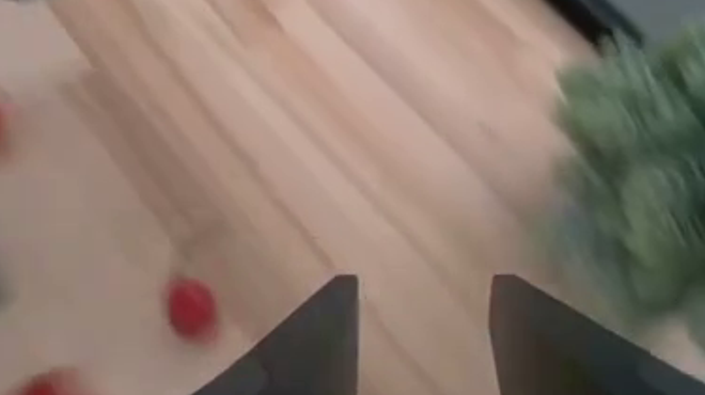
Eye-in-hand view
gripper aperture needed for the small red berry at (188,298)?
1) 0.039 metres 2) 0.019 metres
2
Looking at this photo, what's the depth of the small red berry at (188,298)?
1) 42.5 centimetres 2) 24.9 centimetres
2
